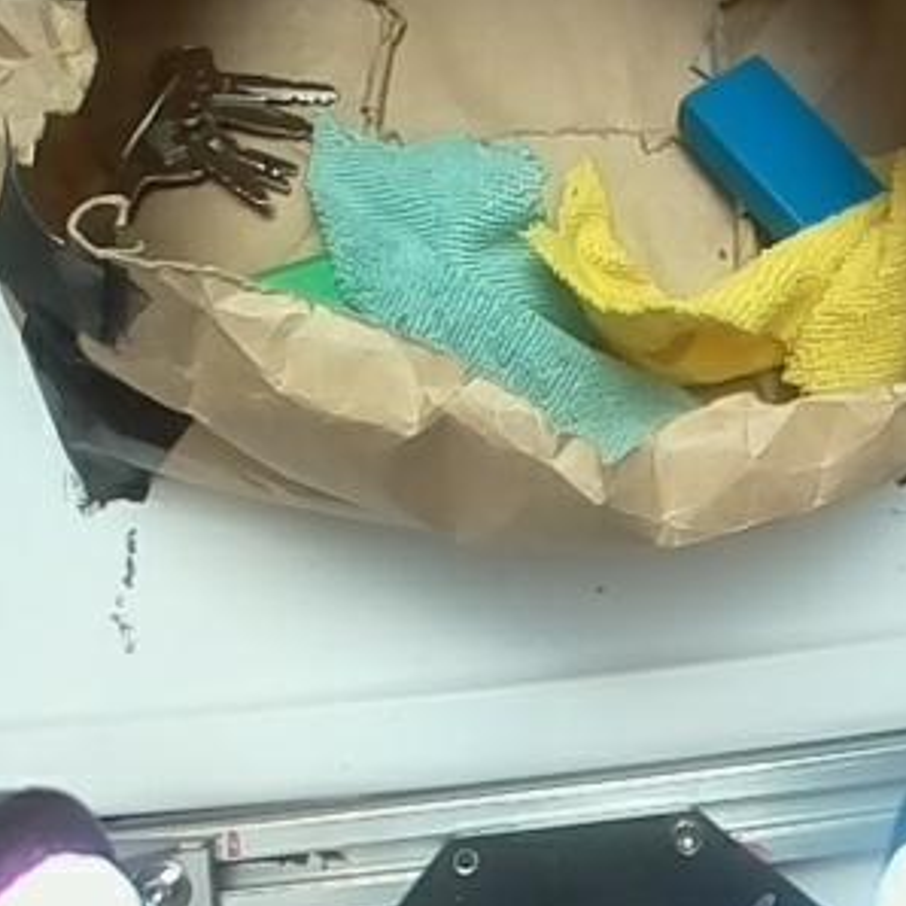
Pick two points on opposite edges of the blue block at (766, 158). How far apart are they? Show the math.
Physical size ~ 3.3 cm
Endpoints: (731, 191), (816, 113)
Size in the image = sqrt((816 - 731)**2 + (191 - 113)**2) = 115 px
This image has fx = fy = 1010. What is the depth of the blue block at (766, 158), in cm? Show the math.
Depth = focal length * physical size / size in the image = 1010 * 3.3 / 115 = 29.0 cm
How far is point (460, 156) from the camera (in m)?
0.27
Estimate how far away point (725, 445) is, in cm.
18.4
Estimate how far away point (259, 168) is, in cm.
30.0
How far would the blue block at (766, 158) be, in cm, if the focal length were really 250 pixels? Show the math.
Depth = focal length * physical size / size in the image = 250 * 3.3 / 115 = 7.2 cm
